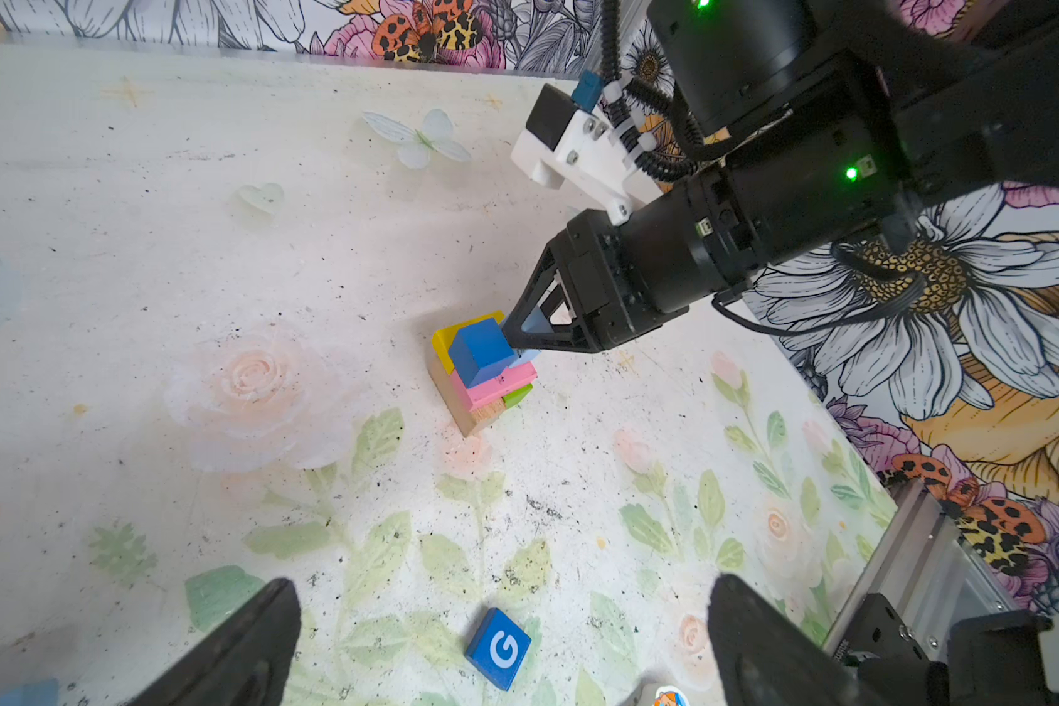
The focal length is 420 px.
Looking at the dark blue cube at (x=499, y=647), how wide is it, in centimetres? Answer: ~3.3 cm
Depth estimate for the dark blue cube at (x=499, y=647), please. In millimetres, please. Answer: ~257 mm
